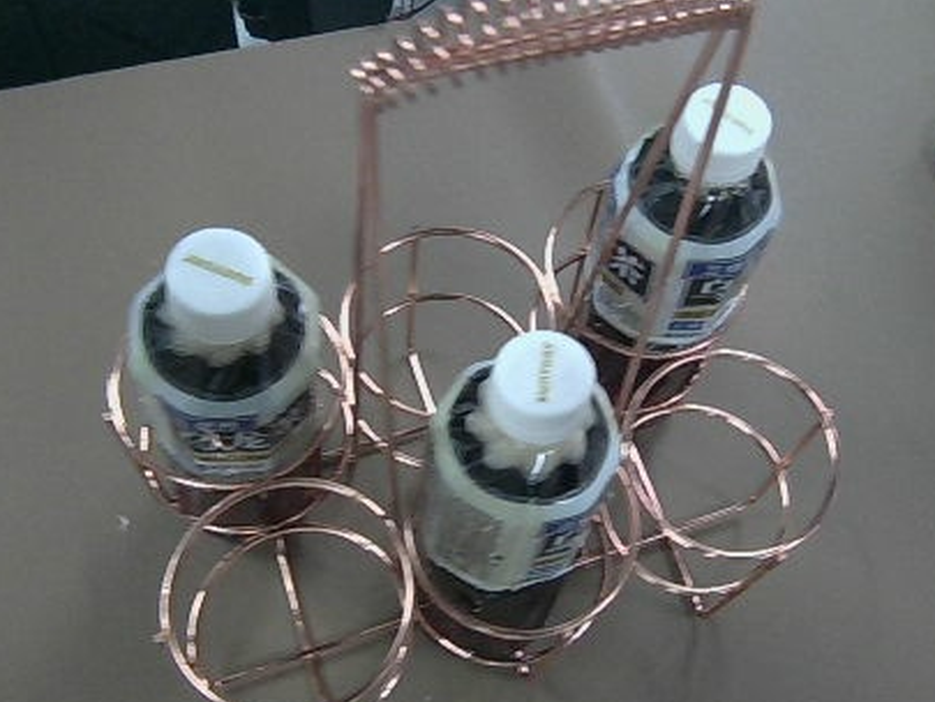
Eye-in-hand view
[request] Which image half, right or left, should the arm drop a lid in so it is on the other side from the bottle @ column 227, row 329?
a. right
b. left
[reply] a
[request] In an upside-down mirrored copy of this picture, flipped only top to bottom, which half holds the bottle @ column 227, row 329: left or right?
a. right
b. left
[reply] b
